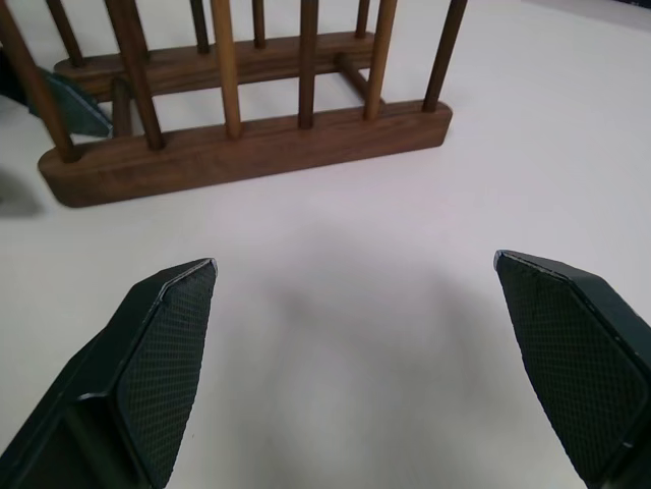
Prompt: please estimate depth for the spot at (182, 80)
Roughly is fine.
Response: 10 in

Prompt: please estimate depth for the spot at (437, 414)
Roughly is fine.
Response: 5 in

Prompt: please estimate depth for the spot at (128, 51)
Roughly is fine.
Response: 6 in

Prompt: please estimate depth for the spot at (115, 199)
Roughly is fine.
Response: 8 in

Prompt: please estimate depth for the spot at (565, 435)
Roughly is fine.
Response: 3 in

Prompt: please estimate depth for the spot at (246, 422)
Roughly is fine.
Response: 5 in

